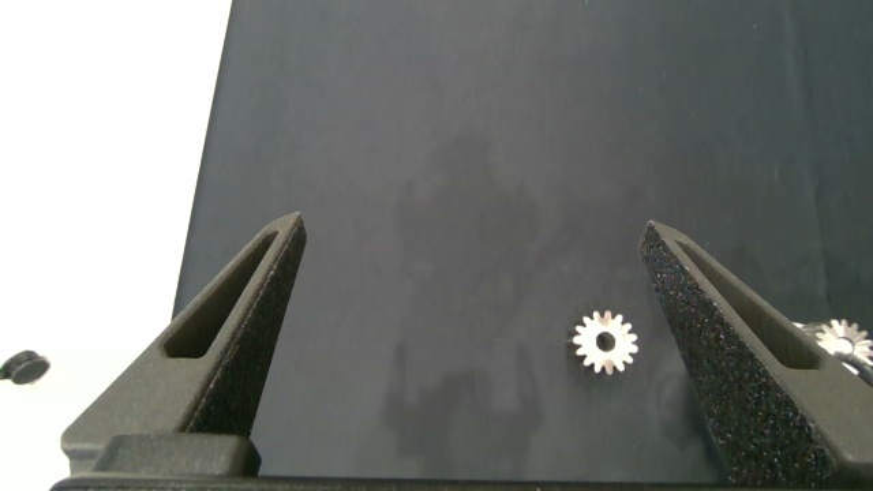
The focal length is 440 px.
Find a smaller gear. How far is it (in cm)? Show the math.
Pixel: (604, 340)
Opposite edges: (584, 318), (624, 364)
Size in pixels = √((624 − 584)² + (364 − 318)²) = 61 px
True size ≈ 5.1 cm
Depth = focal length × true size / size in pixels = 440 × 5.1 / 61 = 36.8 cm
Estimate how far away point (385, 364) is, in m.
0.396
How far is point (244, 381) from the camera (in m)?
0.084
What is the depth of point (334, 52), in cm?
48.6
